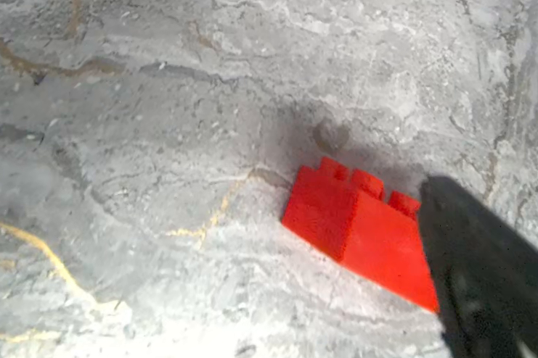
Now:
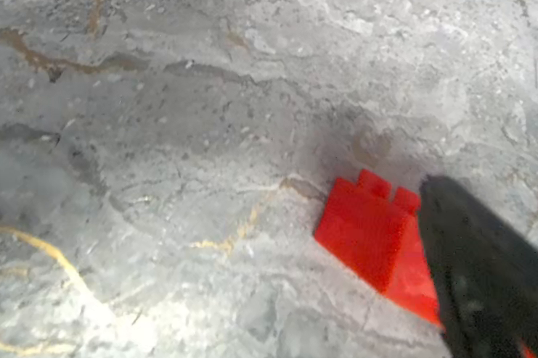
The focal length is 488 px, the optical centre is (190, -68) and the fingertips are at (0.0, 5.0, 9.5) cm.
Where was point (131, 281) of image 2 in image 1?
[112, 269]
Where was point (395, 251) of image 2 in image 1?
[352, 229]
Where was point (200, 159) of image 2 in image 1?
[174, 152]
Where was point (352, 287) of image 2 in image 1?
[318, 268]
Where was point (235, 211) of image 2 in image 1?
[208, 200]
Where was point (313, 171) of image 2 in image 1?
[278, 161]
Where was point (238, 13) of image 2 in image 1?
[206, 17]
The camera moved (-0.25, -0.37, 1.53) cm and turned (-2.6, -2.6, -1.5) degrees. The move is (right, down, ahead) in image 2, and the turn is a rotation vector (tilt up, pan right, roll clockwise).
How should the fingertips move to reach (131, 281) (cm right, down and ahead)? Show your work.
In image 1: (112, 269)
Lens distortion: small
Corrected for the turn = (112, 269) rotated by (2.6, 2.6, 1.5) degrees = (128, 233)
Disparity in y = 233 - 281 = -48 px
Pixels from centre = 233 - (-68) = 301 px
Depth = (focal length * move down - pixels from centre * move ahead) / disparity = (488 * (-0.37) - 301 * 1.53) / (-48) = (-180.56 - 460.53) / (-48) = -641.09 / (-48) = 13.4 cm
Right of the camera ≈ -1.6 cm
Down from the camera ≈ 9.0 cm
From the fingertips = (right, down, depth) - fingertips = (-1.6, 9.0, 13.4) - (0.0, 5.0, 9.5) = (-1.6, 4.0, 3.9) cm
If I closed now, would that point be between the fingertips? no
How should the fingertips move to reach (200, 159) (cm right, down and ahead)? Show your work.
In image 1: (174, 152)
Lens distortion: small
Corrected for the turn = (174, 152) rotated by (2.6, 2.6, 1.5) degrees = (191, 126)
Disparity in y = 126 - 159 = -33 px
Pixels from centre = 126 - (-68) = 194 px
Depth = (focal length * move down - pixels from centre * move ahead) / disparity = (488 * (-0.37) - 194 * 1.53) / (-33) = (-180.56 - 296.82) / (-33) = -477.38 / (-33) = 14.5 cm
Right of the camera ≈ 0.3 cm
Down from the camera ≈ 6.3 cm
From the fingertips = (right, down, depth) - fingertips = (0.3, 6.3, 14.5) - (0.0, 5.0, 9.5) = (0.3, 1.3, 5.0) cm
If I closed now, would that point be between the fingertips? no
